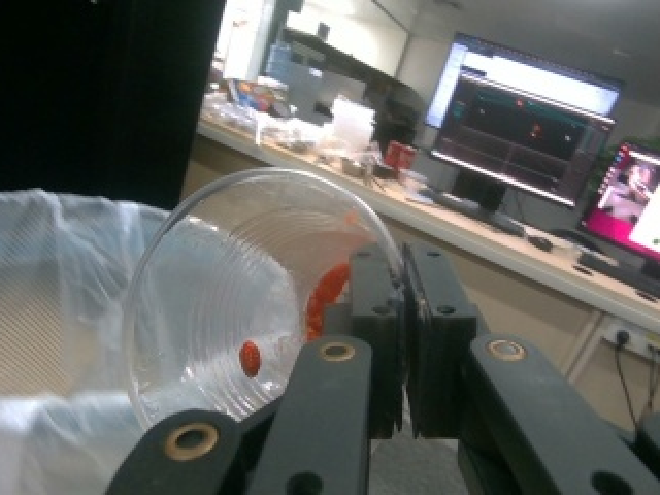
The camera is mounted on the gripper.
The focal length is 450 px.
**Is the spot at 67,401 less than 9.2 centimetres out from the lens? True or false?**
false

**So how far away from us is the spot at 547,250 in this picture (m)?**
approx. 1.489 metres

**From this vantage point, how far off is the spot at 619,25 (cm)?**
approx. 346.7 centimetres

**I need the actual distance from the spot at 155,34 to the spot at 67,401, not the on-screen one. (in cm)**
approx. 113.1 centimetres

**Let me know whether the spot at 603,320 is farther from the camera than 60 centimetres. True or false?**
true

